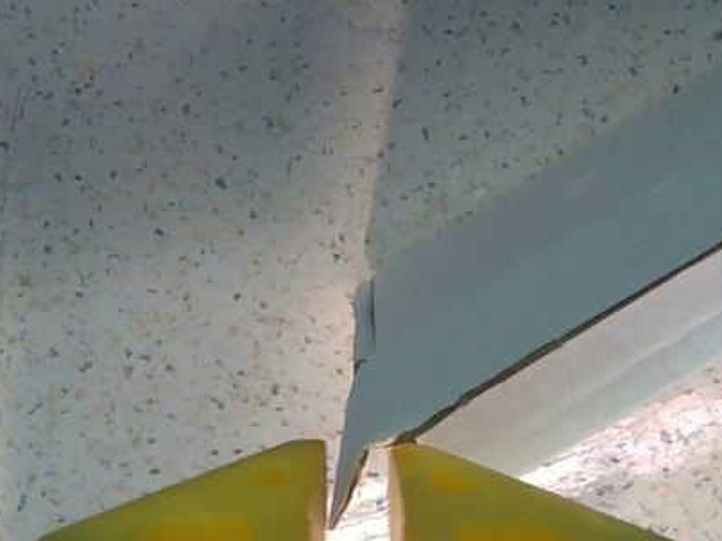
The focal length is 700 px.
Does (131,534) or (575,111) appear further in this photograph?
(575,111)

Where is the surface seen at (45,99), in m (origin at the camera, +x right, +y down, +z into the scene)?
(-0.112, -0.061, 0.242)

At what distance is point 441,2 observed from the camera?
234mm

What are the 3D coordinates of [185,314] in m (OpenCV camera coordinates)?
(-0.062, 0.015, 0.246)

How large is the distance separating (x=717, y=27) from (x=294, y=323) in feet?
0.576

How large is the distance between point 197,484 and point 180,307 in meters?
0.174

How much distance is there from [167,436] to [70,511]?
1.79 inches

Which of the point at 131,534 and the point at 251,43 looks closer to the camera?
the point at 131,534

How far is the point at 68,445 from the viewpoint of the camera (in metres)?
0.251

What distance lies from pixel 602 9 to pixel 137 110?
165 millimetres

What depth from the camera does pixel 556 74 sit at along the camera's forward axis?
235 mm

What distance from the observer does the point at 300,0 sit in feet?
0.774

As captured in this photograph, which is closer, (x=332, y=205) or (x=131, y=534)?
(x=131, y=534)

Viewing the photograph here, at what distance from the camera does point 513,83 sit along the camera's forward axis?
0.235 metres

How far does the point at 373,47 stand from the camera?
0.775ft

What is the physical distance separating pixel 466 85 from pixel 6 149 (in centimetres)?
16.5

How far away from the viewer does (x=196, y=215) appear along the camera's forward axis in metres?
0.243

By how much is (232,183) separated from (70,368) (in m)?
0.088

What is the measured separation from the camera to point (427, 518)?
0.234ft

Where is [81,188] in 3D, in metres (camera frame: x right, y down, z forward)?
(-0.099, -0.029, 0.244)

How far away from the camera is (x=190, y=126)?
241 millimetres
